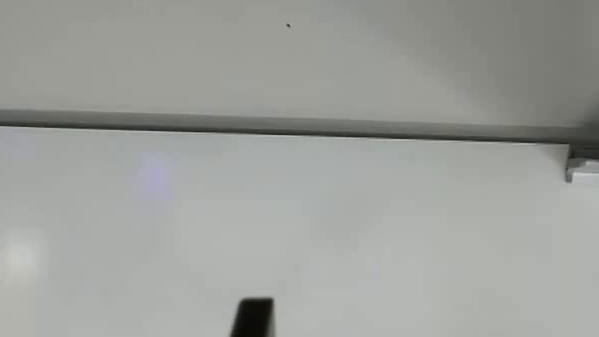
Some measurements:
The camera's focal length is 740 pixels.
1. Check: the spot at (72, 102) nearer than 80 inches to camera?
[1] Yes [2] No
1
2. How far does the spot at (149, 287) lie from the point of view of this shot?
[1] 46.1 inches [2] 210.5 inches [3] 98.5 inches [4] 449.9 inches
1
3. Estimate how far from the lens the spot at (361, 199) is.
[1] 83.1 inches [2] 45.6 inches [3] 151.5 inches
2
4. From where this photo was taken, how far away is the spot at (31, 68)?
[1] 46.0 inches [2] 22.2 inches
1
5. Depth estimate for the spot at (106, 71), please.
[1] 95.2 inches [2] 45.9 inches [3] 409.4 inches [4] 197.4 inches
2
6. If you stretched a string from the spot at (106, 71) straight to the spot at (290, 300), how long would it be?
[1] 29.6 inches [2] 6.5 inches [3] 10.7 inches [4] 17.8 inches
4
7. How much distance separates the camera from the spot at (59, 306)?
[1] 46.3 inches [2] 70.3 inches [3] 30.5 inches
1
